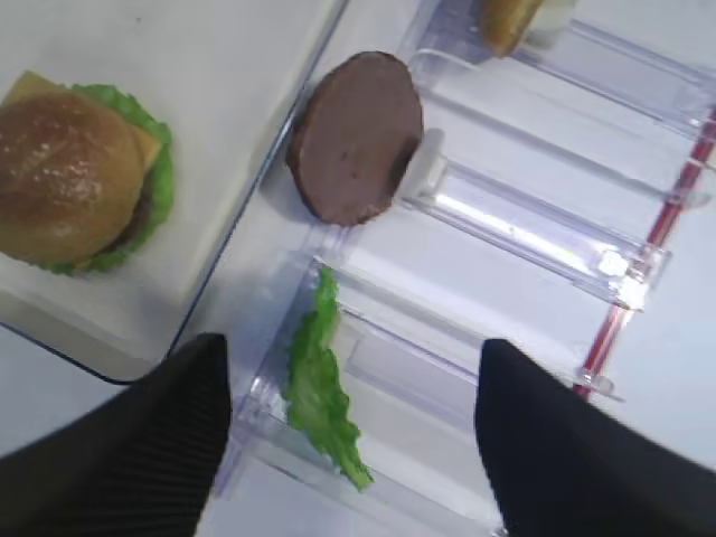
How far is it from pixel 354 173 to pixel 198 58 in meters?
0.143

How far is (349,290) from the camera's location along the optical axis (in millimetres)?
333

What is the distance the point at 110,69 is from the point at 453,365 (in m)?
0.284

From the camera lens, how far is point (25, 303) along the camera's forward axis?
0.350 metres

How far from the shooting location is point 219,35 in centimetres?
34.5

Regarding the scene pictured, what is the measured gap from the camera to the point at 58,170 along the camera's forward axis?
26.1 centimetres

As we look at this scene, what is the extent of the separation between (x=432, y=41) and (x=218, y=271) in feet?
0.631

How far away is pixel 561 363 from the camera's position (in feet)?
1.051

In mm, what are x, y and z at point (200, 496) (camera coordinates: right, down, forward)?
(-30, 46, 102)

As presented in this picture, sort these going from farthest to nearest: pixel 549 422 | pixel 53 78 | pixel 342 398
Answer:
pixel 53 78 → pixel 342 398 → pixel 549 422

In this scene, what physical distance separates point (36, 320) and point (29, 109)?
0.147 m

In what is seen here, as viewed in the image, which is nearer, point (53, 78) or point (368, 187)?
point (368, 187)

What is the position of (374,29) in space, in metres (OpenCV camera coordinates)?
(0.008, -0.137, 0.338)

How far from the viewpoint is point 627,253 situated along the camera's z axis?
12.55 inches

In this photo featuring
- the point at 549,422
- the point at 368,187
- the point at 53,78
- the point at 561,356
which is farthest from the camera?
the point at 53,78

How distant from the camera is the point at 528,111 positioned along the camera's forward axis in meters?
0.327

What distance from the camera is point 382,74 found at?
0.268 meters

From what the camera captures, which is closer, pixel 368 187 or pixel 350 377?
pixel 368 187

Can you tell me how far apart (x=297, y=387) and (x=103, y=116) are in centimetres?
17.5

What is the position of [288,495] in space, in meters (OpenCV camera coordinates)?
(-0.044, 0.147, 0.331)

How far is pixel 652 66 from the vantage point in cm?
32.1

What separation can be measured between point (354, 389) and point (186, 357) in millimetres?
238

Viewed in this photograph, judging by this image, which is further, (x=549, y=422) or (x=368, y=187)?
(x=368, y=187)
